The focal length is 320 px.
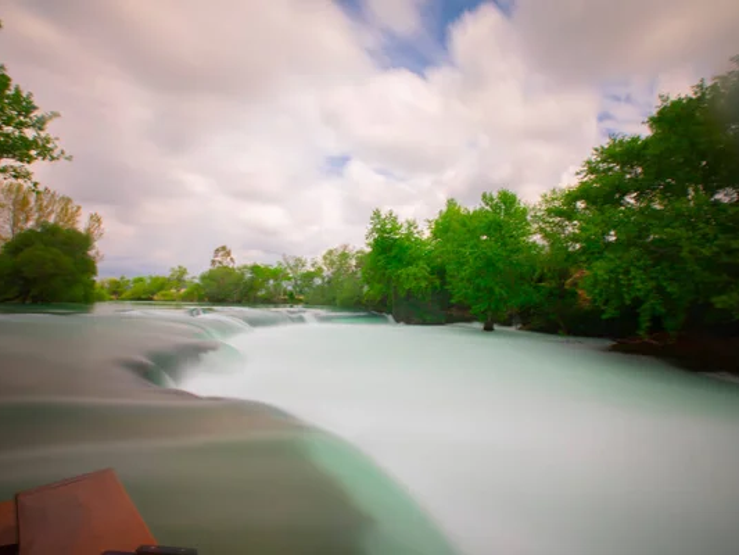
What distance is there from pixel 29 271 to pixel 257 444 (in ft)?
67.5

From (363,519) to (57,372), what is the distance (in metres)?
4.51

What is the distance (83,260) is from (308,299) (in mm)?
31652

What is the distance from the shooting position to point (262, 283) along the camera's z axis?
5383 centimetres

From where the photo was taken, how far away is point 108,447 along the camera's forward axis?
254cm

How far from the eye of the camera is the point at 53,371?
4096 mm

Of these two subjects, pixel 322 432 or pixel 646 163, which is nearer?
pixel 322 432

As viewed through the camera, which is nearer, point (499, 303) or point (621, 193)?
point (621, 193)

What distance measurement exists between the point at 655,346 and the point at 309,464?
12.9m

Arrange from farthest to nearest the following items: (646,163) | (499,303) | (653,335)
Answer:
1. (499,303)
2. (653,335)
3. (646,163)

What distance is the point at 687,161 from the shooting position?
8.40 m

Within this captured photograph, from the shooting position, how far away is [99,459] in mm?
2354

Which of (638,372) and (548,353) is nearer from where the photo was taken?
(638,372)

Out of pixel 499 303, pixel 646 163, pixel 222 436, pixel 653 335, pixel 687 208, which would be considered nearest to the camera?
pixel 222 436

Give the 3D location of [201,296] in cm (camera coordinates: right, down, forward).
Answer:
(-2771, 309, 5093)

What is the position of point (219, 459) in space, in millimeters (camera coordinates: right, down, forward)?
(-1240, 1500, 2555)

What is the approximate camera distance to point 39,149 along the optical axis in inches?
302

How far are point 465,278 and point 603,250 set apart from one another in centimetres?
858

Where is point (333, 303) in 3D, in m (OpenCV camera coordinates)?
(-5.21, 3.61, 44.15)

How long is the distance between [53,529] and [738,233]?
34.3 feet

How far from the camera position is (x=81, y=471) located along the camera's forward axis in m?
2.20

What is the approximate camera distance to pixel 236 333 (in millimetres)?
12791

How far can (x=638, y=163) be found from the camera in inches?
407
